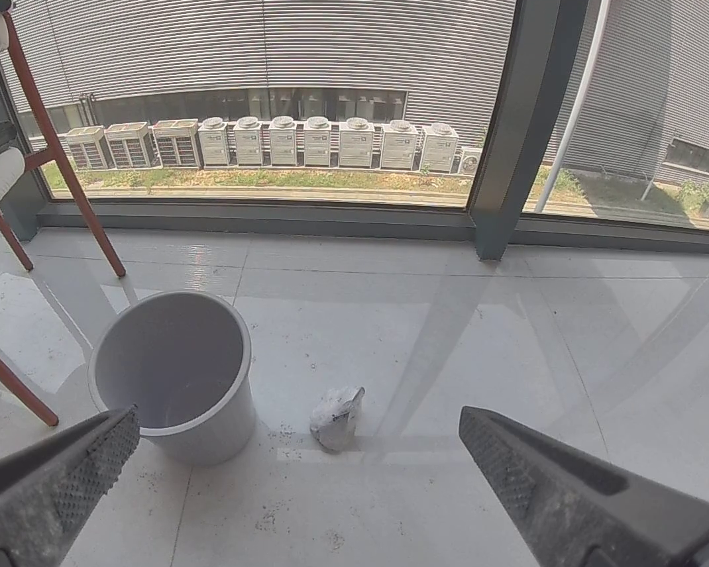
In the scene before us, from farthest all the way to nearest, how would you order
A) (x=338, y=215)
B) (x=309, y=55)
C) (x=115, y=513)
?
(x=338, y=215) → (x=309, y=55) → (x=115, y=513)

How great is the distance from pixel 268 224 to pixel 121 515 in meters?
0.733

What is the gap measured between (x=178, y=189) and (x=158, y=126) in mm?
200

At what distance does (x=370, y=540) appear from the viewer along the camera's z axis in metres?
0.457

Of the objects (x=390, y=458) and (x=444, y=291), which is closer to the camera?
(x=390, y=458)

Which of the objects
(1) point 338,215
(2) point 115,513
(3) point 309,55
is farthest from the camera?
(1) point 338,215

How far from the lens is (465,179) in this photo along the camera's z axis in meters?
0.916

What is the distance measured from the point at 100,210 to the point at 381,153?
34.05 inches

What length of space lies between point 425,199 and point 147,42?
2.733ft

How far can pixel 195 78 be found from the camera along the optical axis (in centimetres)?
67.1

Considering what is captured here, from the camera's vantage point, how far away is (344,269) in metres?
0.857

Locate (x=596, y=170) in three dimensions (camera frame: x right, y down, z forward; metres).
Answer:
(0.721, -0.308, 0.885)

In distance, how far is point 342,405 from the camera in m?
0.572

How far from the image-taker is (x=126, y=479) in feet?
1.491

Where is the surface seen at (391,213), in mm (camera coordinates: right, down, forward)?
(106, -192, 949)

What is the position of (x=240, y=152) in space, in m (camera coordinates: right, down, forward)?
(-0.295, -0.343, 0.823)

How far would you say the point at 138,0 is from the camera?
515 millimetres

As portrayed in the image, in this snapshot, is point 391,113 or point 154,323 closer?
point 154,323

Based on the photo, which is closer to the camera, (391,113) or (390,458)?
(390,458)

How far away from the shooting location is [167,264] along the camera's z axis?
811 millimetres

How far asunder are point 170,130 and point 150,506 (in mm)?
843

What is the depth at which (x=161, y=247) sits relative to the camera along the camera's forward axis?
0.851 m

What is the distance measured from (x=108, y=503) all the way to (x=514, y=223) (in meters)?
1.027
